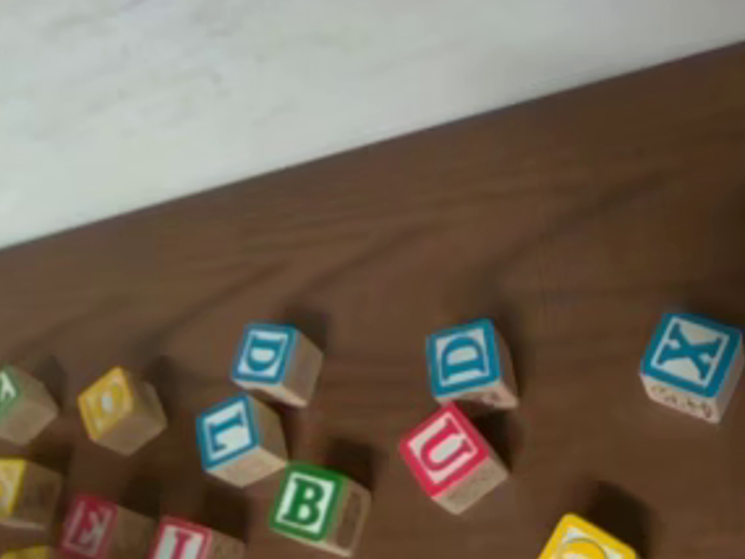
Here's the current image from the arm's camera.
point-to-point distance the green block near (307, 508)–the cube near (453, 461):
68 millimeters.
the cube near (453, 461) width estimate:
31 millimeters.
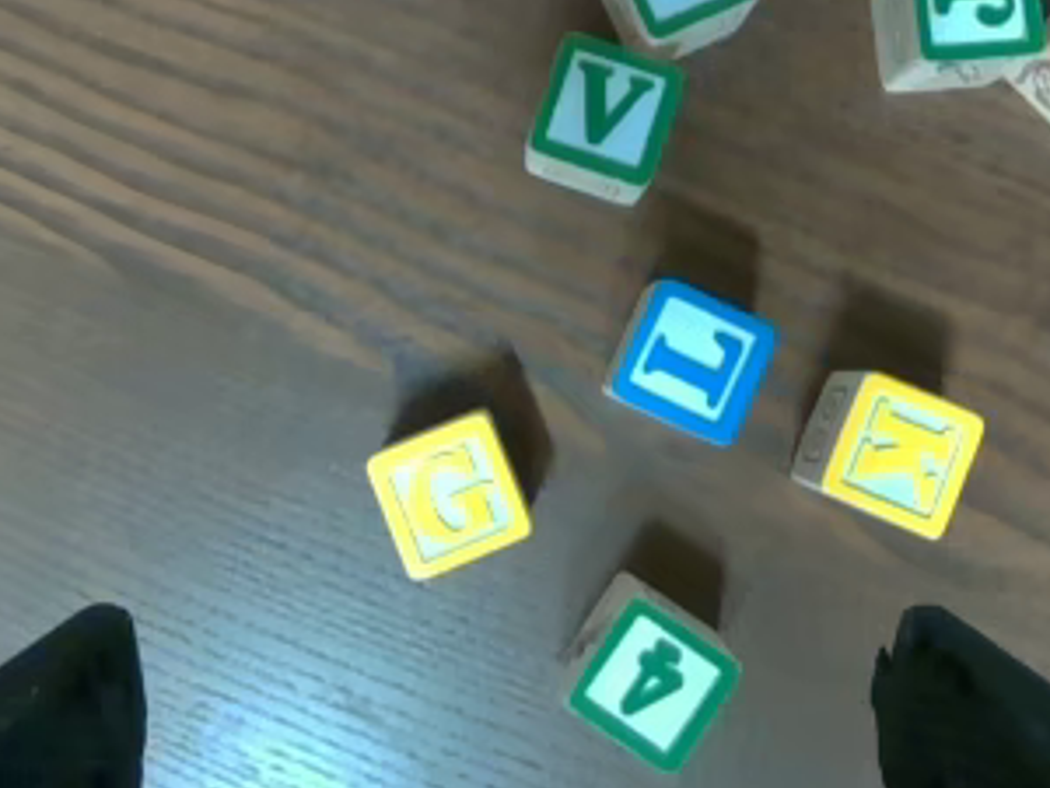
the yellow block near (449, 499) width estimate:
30 millimeters.
